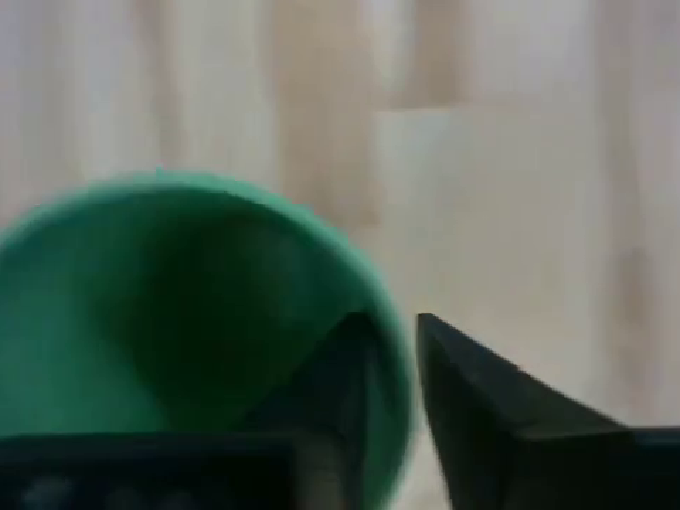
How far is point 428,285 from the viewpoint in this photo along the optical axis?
20.2 centimetres

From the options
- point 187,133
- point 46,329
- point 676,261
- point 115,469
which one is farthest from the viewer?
point 187,133

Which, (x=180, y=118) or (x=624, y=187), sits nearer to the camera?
(x=624, y=187)

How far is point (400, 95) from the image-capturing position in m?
0.20

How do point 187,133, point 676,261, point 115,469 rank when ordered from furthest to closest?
point 187,133, point 676,261, point 115,469

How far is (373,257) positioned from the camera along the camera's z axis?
205 millimetres

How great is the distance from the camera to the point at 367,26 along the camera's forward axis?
0.20m

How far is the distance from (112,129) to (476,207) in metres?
0.17

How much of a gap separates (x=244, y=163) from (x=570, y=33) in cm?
15.1

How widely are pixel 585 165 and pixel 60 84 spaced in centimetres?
24.4

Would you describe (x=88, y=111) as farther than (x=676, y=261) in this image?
Yes

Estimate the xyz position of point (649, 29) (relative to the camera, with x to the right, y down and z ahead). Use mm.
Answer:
(128, -93, 184)

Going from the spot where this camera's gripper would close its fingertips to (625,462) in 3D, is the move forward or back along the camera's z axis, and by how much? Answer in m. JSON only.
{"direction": "back", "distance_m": 0.069}

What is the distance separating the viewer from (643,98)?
18.5 centimetres

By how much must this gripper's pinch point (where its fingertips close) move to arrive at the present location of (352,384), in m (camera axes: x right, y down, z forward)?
(-0.013, 0.002, -0.036)

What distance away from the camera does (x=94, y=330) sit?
146 millimetres

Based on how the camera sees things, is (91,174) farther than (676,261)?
Yes

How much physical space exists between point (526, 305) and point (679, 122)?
0.321ft

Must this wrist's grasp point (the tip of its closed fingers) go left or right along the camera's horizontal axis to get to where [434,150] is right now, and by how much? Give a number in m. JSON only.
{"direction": "right", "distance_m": 0.026}

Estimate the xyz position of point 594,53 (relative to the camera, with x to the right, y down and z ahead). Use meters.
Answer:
(0.106, -0.084, 0.188)

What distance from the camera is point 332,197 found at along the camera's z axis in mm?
207

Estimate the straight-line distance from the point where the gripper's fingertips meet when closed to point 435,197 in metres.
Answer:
0.10

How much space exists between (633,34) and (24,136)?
28.1 centimetres

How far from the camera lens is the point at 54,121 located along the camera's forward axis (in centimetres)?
22.7

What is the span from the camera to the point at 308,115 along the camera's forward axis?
0.21 m

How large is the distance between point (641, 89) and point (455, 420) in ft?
0.58

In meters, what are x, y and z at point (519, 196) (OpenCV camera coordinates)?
(0.077, -0.025, 0.195)
